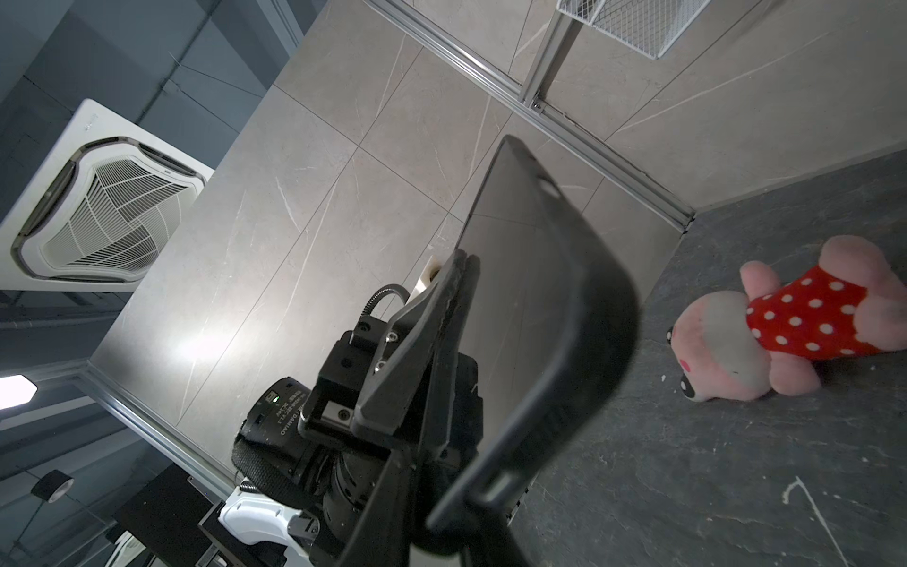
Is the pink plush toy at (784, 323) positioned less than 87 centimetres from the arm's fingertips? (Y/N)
Y
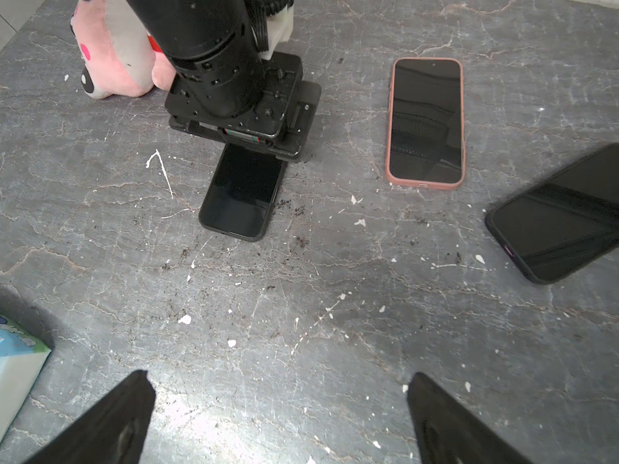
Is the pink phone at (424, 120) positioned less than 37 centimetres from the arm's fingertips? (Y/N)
Y
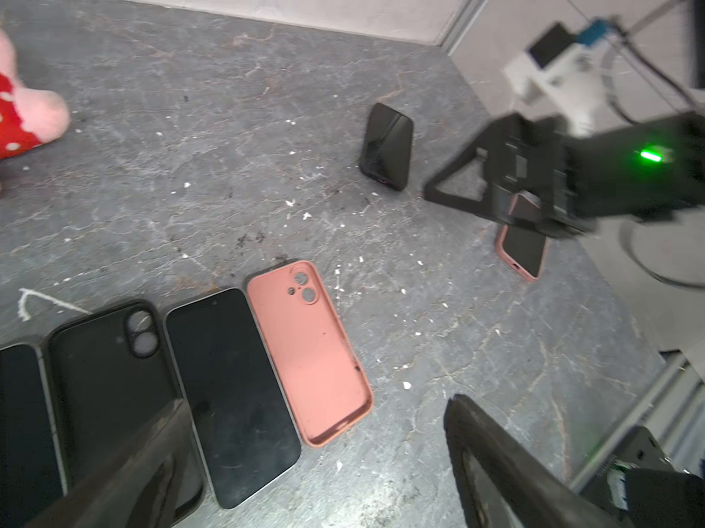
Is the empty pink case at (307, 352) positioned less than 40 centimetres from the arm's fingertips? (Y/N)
Y
